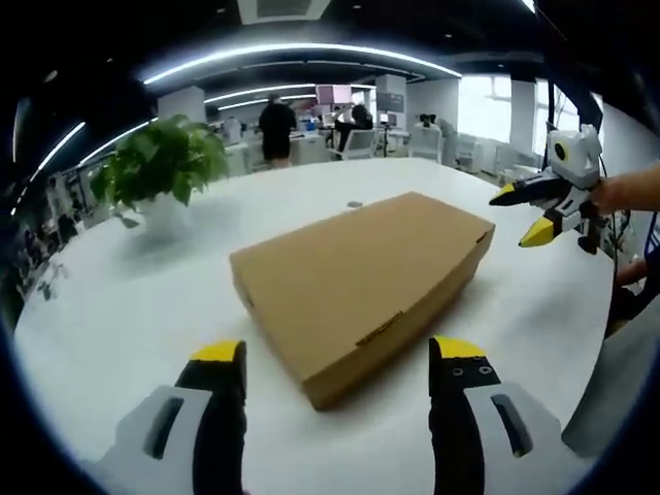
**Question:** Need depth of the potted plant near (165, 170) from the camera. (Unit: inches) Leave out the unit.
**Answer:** 12.6

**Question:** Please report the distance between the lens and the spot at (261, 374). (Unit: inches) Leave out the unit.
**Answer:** 7.2

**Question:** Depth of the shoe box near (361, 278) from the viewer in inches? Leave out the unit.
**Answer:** 6.7

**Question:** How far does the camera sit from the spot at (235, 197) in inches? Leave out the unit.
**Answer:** 25.7

